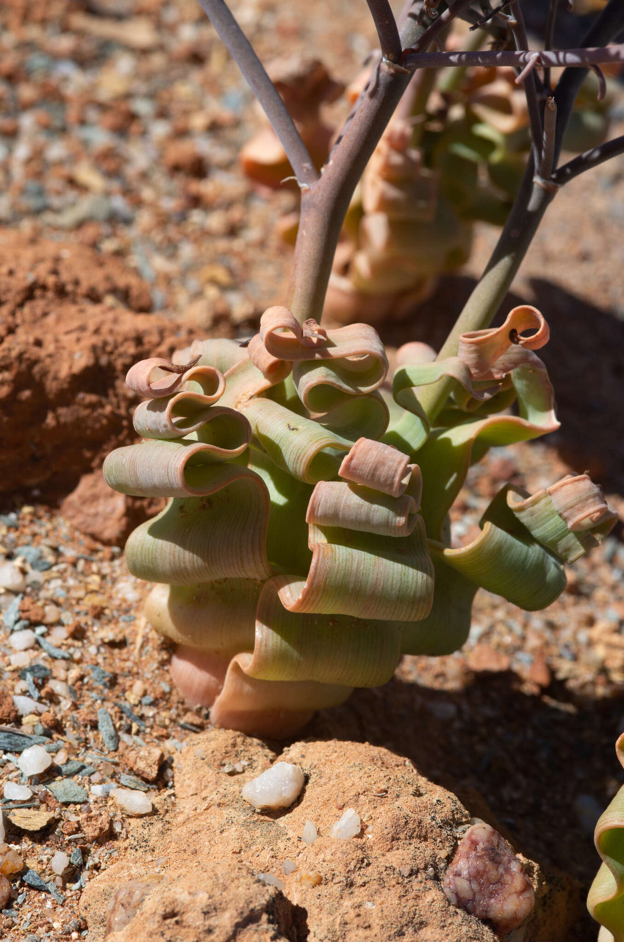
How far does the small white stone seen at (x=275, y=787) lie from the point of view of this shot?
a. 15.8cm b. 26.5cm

b

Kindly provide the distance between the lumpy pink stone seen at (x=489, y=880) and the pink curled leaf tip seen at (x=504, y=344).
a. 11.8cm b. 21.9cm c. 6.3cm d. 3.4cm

a

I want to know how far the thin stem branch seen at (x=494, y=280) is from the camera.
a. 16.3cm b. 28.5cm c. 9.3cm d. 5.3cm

b

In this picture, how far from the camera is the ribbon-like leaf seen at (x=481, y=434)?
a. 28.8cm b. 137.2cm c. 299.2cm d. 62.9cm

a

